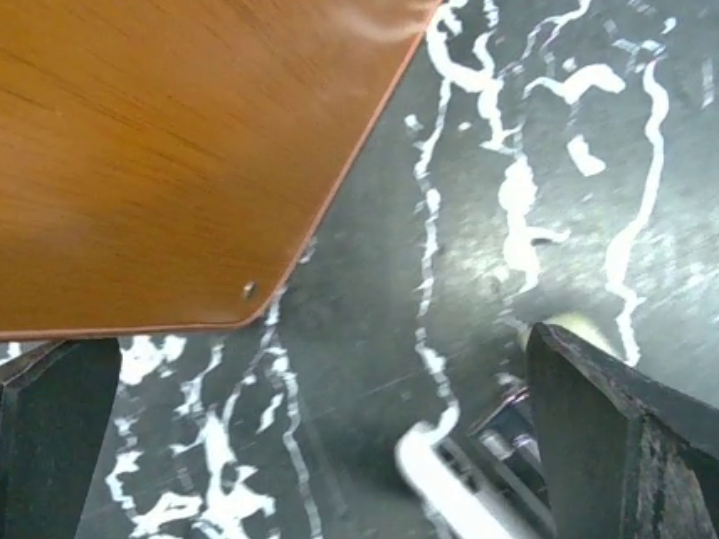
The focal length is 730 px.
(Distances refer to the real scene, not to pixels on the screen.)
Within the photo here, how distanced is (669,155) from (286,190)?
0.10 m

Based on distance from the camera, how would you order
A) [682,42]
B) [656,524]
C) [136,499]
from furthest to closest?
1. [136,499]
2. [682,42]
3. [656,524]

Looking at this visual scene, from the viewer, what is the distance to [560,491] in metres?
0.13

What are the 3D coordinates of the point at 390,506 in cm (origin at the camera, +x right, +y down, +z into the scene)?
(0.8, 6.5, 20.1)

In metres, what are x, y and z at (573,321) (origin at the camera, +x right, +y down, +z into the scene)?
(0.055, 0.013, 0.188)

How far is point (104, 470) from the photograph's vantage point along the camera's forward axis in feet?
0.72

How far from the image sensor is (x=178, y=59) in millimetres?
109

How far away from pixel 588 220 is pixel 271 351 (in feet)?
0.31

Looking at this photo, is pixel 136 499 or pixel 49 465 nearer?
pixel 49 465

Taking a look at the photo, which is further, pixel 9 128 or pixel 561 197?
pixel 561 197

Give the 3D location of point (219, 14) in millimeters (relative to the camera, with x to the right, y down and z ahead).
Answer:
(-22, -39, 111)

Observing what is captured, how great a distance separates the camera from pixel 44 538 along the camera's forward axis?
0.11 meters

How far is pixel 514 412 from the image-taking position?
190mm

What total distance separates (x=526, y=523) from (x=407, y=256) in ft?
0.25

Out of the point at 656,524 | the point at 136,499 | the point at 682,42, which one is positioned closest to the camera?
the point at 656,524

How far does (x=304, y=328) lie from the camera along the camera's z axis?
0.21 meters

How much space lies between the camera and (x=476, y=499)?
16.9 centimetres

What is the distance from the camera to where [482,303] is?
7.83 inches

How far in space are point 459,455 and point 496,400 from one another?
25 mm

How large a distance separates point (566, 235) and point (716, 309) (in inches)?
1.64

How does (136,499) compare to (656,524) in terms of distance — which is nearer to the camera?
(656,524)

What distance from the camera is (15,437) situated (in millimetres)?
102

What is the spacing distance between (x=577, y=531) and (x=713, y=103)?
12.5 cm
